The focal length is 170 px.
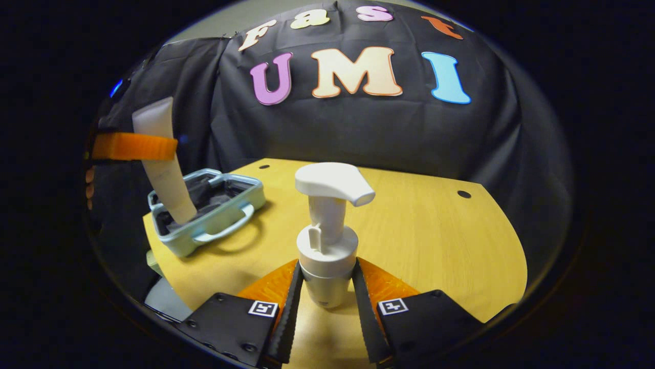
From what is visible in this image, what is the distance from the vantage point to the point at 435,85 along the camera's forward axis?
0.41m

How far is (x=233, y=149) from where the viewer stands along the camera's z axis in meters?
0.89

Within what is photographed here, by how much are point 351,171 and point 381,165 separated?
1.988 ft

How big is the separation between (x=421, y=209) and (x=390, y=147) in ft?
1.08

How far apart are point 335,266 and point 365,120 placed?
62.2 centimetres

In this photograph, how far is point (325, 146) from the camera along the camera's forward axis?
0.70m

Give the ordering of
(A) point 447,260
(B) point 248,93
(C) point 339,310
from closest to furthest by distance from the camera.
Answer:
(C) point 339,310
(A) point 447,260
(B) point 248,93

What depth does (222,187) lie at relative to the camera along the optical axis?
49.2cm

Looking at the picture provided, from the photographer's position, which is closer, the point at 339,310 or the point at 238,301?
the point at 238,301

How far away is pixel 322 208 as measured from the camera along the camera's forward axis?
0.293ft

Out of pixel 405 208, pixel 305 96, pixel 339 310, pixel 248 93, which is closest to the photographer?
pixel 339 310

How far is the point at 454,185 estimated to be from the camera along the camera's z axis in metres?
0.49

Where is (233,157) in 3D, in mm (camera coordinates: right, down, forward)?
(-602, -229, 910)

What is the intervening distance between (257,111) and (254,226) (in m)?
0.69

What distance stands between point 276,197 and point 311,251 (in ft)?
1.34

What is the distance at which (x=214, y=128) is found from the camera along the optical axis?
826mm

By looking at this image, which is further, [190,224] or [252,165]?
[252,165]

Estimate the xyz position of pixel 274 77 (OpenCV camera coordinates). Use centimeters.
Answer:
(-25.7, -62.1, 59.6)

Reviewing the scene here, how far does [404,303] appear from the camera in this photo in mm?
60

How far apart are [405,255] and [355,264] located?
0.19 meters

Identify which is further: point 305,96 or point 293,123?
point 293,123

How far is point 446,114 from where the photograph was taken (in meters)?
0.44

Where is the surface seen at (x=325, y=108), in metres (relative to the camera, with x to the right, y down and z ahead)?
(-0.005, -0.378, 0.608)
